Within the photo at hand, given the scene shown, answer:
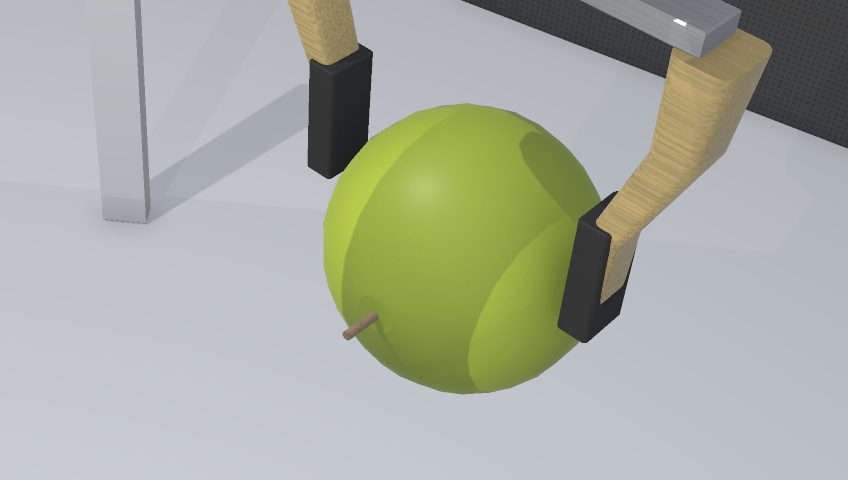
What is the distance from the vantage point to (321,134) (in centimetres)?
33.9

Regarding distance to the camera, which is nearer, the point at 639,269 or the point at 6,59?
the point at 639,269

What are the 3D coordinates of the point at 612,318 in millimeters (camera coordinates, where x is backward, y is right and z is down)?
(-314, 45, 19)

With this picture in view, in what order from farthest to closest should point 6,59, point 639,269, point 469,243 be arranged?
1. point 6,59
2. point 639,269
3. point 469,243

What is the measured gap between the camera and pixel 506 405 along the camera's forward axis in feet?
5.633

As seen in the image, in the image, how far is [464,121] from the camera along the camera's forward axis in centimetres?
32.2

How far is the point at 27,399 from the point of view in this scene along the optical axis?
1647 millimetres

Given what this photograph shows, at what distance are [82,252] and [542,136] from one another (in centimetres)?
162.3

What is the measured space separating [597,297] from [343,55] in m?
0.090

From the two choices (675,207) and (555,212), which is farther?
(675,207)

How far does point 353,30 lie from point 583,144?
187.9 cm

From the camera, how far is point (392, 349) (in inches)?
12.83

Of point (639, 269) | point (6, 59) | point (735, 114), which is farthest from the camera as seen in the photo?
point (6, 59)

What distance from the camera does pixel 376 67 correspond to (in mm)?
2304

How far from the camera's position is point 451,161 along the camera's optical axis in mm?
312

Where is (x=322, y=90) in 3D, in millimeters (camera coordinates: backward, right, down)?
(-330, -26, -38)

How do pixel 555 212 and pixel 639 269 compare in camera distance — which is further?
pixel 639 269

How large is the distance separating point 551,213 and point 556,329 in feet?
0.095

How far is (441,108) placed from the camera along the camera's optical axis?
0.332m

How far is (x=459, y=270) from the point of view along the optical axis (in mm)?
306

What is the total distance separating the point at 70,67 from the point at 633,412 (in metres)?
1.125

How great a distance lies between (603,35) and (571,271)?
214.2 cm

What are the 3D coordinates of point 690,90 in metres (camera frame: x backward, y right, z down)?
(-0.251, 0.051, -0.029)
